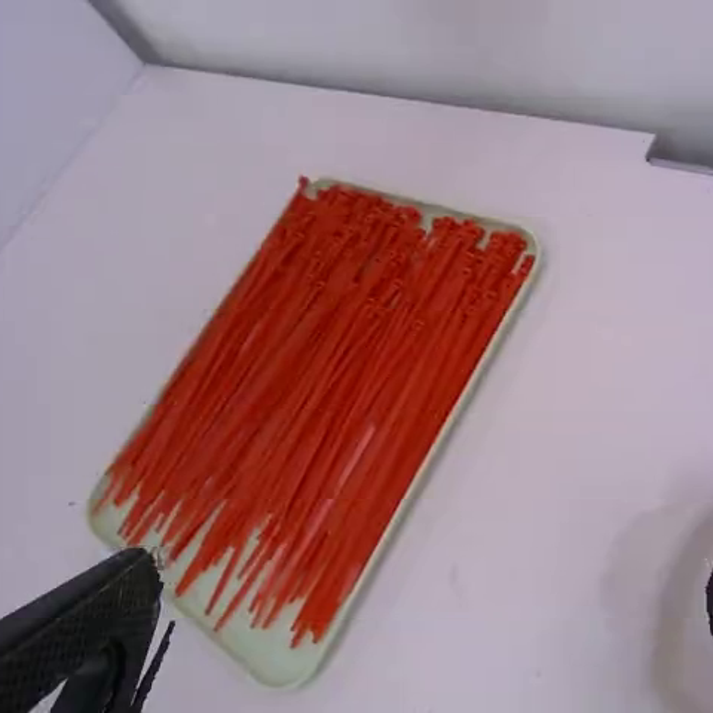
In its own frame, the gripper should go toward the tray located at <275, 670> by 11 cm left and 28 cm down.
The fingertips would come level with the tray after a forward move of 19 cm.
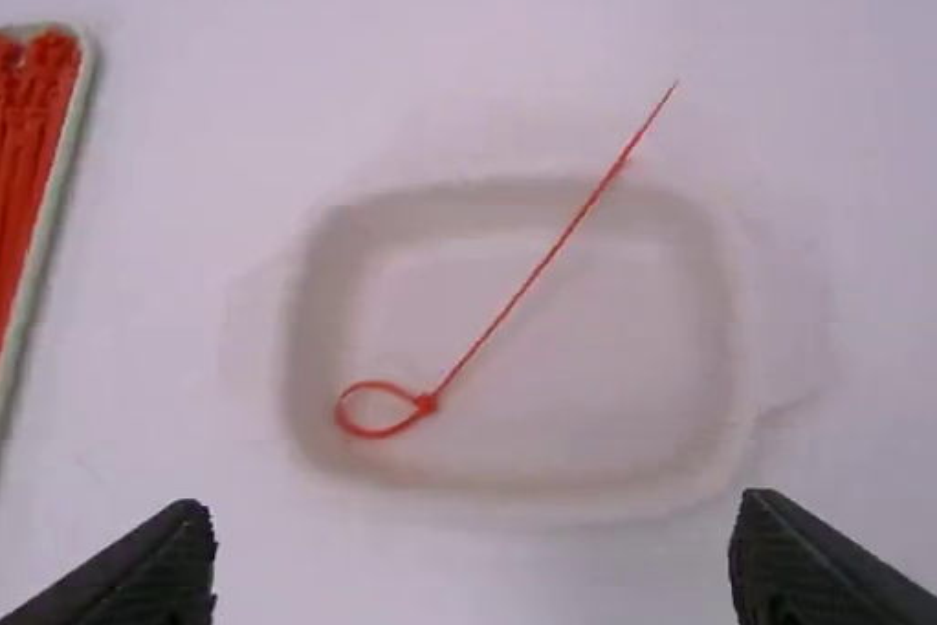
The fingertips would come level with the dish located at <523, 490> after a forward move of 15 cm.
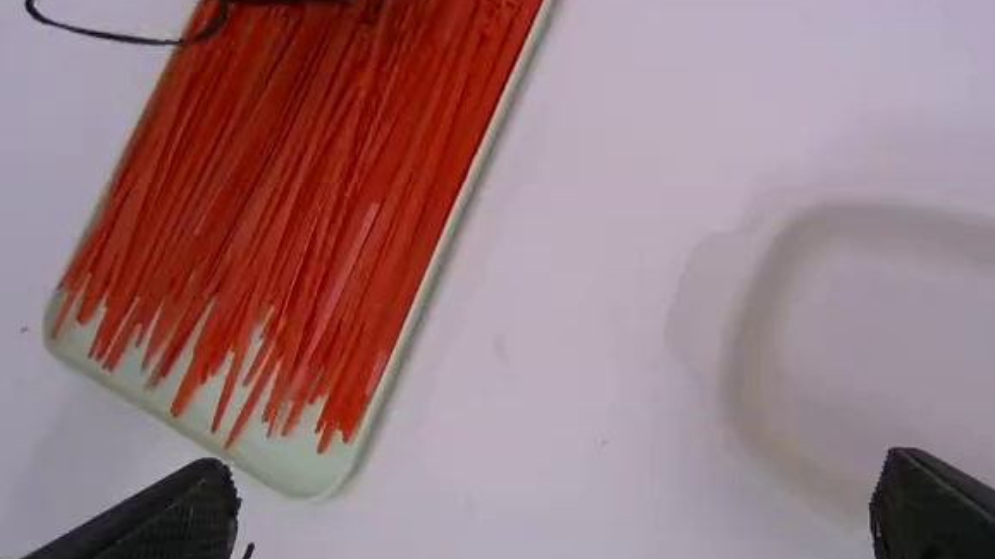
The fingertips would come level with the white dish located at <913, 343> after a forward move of 19 cm.
